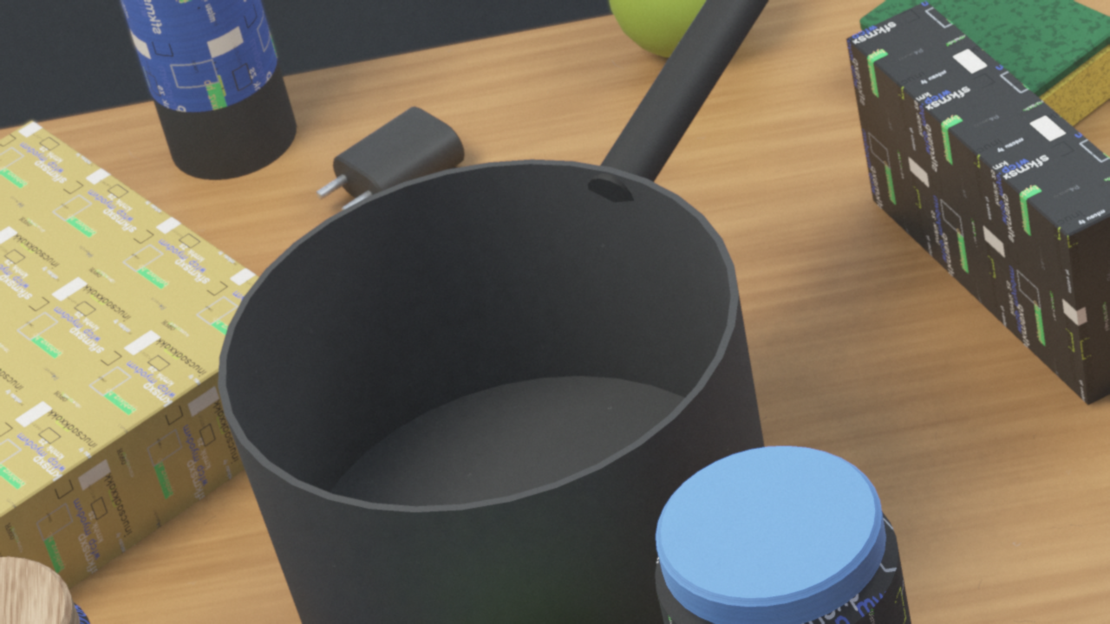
What's the distance to the plug seen at (395, 155) from the camera position?
The camera is 1.62 meters from the plug seen at (395, 155).
Checking: how far is the pot seen at (498, 379) from my camera right now?
Close to 1.51 meters.
What's the distance from my viewpoint to the surface at (659, 594)?
It's about 1.23 meters away.
Find the depth of the surface at (891, 169).
I'd say 1.53 meters.
Kindly provide the distance between the pot seen at (498, 379) and the box seen at (990, 187).
Somewhere around 0.22 meters.
What distance separates the box seen at (990, 187) from the camera?
It's about 1.44 meters away.
ok so the surface at (328, 30) and the surface at (740, 548), which one is further away from the camera in this shot
The surface at (328, 30), it's more distant.
Would you say the surface at (318, 328) sits under 3 meters away from the camera?
Yes.
